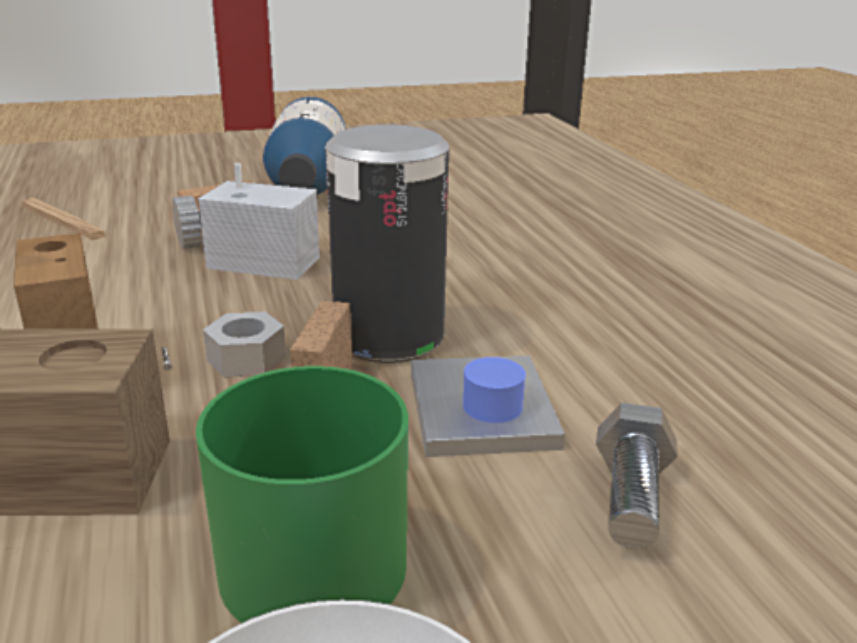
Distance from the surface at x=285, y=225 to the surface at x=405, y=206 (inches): 6
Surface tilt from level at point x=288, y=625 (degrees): 78
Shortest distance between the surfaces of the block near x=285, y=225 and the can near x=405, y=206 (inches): 3
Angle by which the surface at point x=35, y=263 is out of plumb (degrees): 90
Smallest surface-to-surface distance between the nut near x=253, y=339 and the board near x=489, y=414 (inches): 3
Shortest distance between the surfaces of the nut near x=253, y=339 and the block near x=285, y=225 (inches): 4
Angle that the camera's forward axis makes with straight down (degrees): 63
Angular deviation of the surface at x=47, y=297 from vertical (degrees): 0
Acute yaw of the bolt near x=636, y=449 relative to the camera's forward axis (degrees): 14
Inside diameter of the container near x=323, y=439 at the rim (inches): 3
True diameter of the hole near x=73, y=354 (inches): 1
